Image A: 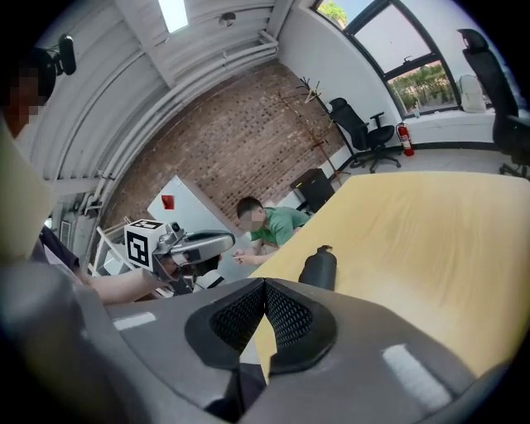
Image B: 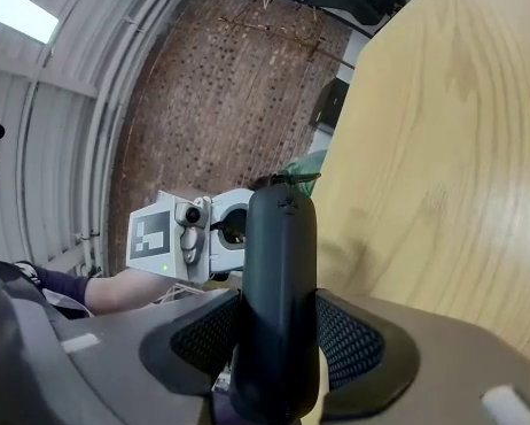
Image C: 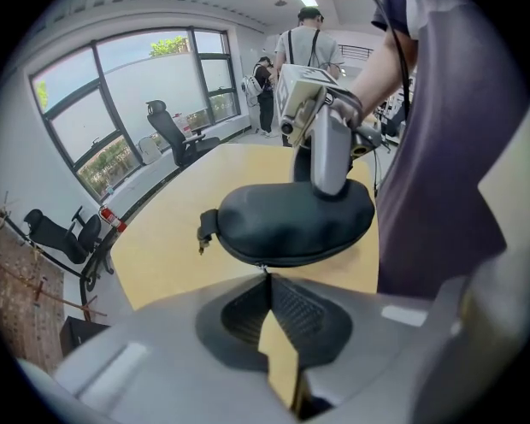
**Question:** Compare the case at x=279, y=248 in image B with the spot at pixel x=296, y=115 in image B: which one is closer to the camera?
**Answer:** The case at x=279, y=248 in image B

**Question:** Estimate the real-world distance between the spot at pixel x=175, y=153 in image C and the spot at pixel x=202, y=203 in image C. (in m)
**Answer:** 1.35 metres

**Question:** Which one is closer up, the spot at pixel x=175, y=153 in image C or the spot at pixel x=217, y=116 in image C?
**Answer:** The spot at pixel x=175, y=153 in image C

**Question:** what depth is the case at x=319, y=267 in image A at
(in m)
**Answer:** 0.21 metres

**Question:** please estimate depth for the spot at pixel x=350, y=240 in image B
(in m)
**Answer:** 0.19 metres

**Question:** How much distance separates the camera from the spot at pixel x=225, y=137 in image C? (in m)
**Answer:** 2.49 metres

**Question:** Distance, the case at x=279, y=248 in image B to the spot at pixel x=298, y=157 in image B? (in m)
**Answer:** 1.90 metres

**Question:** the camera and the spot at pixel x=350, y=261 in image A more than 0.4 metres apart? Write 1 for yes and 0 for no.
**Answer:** 0

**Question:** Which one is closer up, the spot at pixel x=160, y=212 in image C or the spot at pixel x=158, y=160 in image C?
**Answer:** The spot at pixel x=160, y=212 in image C

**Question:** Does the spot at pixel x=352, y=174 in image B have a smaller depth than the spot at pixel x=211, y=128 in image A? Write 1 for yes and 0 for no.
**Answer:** 1

